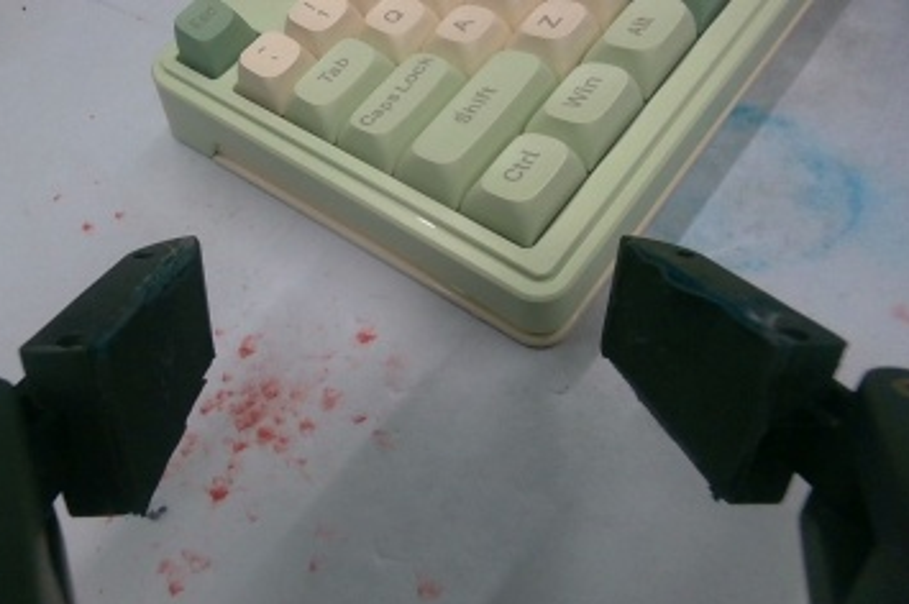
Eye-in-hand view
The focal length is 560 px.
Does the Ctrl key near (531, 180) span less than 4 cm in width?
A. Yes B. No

A

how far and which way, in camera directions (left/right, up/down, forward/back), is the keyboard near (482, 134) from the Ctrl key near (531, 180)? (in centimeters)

left: 0.8 cm; up: 1.2 cm; forward: 0.8 cm

